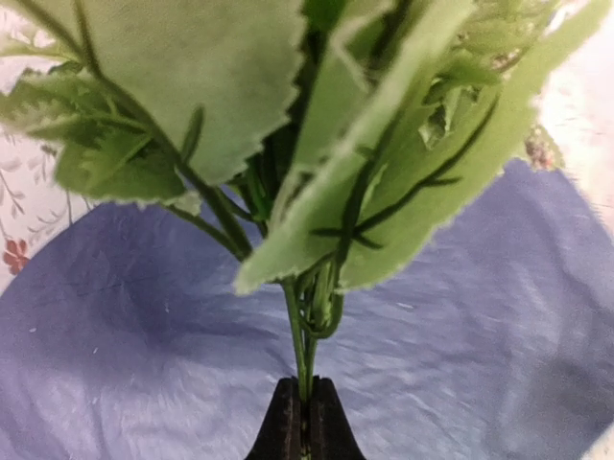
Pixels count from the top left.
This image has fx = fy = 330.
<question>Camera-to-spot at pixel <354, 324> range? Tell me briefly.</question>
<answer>Looks like 6.5 inches.</answer>
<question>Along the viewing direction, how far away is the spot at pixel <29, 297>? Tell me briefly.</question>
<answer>Looks like 4.0 inches.</answer>
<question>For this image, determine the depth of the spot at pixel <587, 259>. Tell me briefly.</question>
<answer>Looks like 8.2 inches.</answer>
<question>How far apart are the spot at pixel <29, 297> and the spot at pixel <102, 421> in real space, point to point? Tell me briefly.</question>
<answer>roughly 2.5 inches</answer>
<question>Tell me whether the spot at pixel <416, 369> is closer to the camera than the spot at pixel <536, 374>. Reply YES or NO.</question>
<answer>YES</answer>
